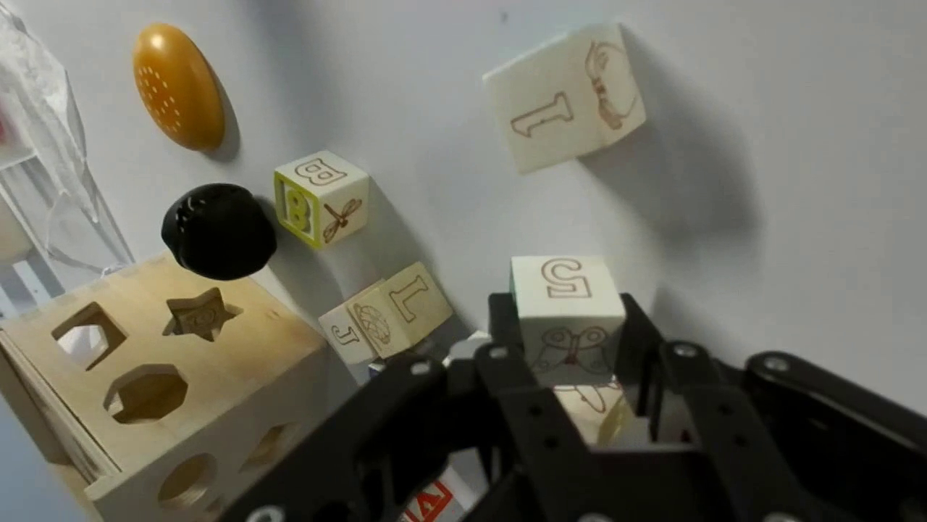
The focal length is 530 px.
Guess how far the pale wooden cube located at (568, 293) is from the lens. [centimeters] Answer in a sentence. Along the camera's viewing axis, the pale wooden cube located at (568, 293) is 15.8 centimeters out.
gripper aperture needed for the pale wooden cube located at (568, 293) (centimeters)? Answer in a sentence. From the image, the width of the pale wooden cube located at (568, 293) is estimated at 2.9 centimeters.
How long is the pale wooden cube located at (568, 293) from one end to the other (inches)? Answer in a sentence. A ruler laid along the pale wooden cube located at (568, 293) would read about 1.6 inches.
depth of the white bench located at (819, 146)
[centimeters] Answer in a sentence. The camera is separated from the white bench located at (819, 146) by 13.5 centimeters.
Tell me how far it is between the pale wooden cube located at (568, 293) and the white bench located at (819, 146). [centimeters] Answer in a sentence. The segment joining the pale wooden cube located at (568, 293) and the white bench located at (819, 146) has a length of 7.4 centimeters.
